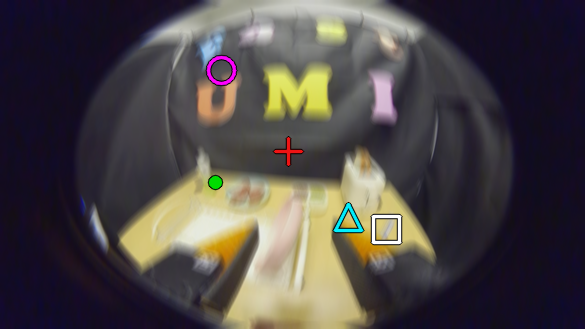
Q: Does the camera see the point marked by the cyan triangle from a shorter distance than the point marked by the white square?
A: No
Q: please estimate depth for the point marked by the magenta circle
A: 58.9cm
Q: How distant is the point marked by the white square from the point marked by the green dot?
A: 78.4cm
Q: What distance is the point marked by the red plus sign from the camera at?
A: 77.5cm
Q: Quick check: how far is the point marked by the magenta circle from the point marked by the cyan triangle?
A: 108.3cm
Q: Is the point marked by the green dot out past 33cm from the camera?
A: Yes
